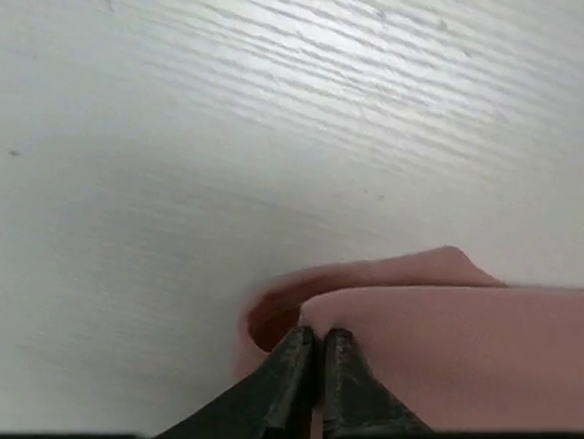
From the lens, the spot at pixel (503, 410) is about 0.188 meters away.
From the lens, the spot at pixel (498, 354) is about 0.183 meters away.
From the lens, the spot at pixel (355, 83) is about 0.180 meters away.
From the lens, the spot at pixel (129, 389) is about 0.191 meters away.
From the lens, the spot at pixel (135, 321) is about 0.188 meters away.
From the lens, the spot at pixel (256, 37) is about 0.178 meters away.
